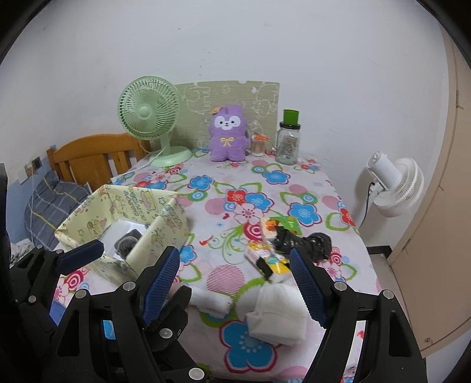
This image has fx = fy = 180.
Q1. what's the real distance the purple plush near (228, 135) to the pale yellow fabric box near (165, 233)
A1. About 43.8 cm.

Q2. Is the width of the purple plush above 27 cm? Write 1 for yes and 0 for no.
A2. 0

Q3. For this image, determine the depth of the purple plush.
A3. About 58.4 cm.

